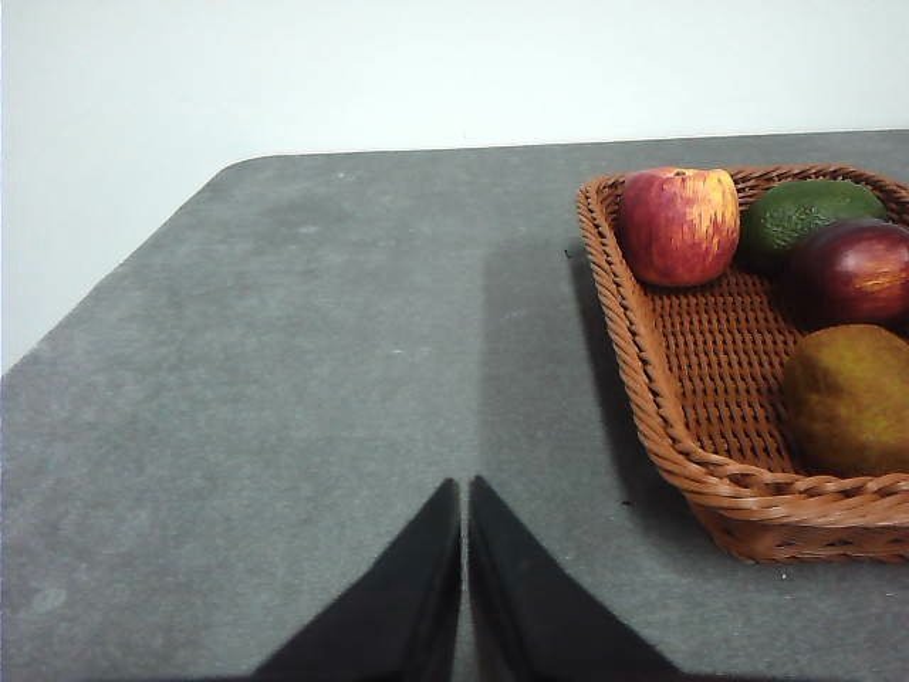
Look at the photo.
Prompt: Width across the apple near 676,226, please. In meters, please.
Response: About 0.068 meters.

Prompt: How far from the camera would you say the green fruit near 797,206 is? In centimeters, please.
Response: It's 37.7 centimeters away.

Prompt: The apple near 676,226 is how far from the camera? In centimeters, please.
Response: Close to 36.2 centimeters.

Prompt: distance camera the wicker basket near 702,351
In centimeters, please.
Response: Depth: 34.1 centimeters.

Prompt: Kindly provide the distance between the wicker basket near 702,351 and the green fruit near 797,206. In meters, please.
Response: About 0.114 meters apart.

